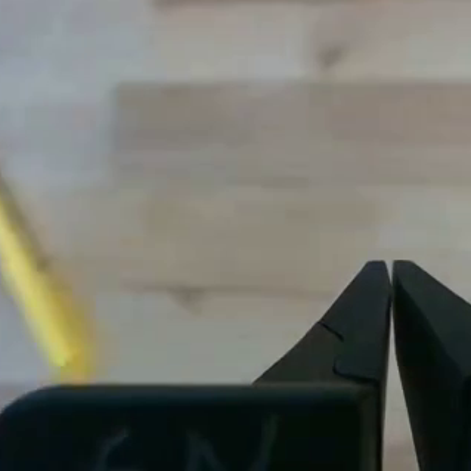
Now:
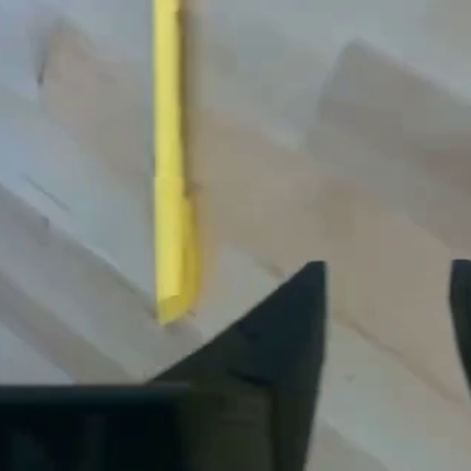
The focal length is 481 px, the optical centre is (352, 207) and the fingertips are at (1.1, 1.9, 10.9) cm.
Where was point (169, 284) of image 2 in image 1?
[59, 353]
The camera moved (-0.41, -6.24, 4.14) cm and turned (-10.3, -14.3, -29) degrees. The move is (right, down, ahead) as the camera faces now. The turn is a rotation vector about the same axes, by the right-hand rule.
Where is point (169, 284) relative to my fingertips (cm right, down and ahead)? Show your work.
Same point in image 1: (59, 353)
Lens distortion: small
With the camera's turn undone = (59, 353) rotated by (10.3, 14.3, 29) degrees = (194, 143)
Disparity in y = 143 - 284 = -141 px
Pixels from centre = 143 - 207 = -64 px
Depth = (focal length * move down - pixels from centre * move ahead) / disparity = (481 * (-6.24) - (-64) * 4.14) / (-141) = (-3001.44 - (-264.96)) / (-141) = -2736.48 / (-141) = 19.4 cm
Right of the camera = (x - centre x) * depth / focal length = (169 - 352) * 19.4 / 481 = -7.4 cm
Down from the camera = (y - centre y) * depth / focal length = (284 - 207) * 19.4 / 481 = 3.1 cm
From the fingertips = (right, down, depth) - fingertips = (-7.4, 3.1, 19.4) - (1.1, 1.9, 10.9) = (-8.5, 1.2, 8.5) cm
Between the fingers? no
